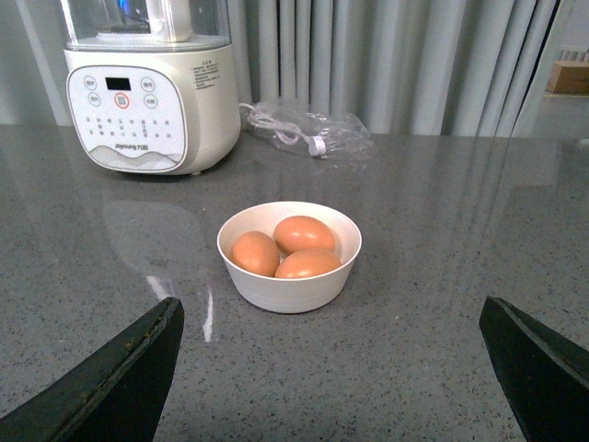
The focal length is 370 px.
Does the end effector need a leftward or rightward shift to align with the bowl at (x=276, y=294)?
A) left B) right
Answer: A) left
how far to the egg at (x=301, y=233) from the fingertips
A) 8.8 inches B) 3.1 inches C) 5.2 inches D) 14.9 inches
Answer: A) 8.8 inches
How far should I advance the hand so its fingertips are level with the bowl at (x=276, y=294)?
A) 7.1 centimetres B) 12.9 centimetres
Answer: B) 12.9 centimetres
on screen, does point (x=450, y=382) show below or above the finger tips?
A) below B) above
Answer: A) below
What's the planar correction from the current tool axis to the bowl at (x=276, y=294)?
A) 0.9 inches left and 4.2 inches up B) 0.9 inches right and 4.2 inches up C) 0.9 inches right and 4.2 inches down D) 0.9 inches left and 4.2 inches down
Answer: D) 0.9 inches left and 4.2 inches down
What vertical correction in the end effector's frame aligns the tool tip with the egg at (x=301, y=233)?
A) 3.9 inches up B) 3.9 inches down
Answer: B) 3.9 inches down
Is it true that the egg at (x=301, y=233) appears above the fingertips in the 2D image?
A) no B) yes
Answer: B) yes
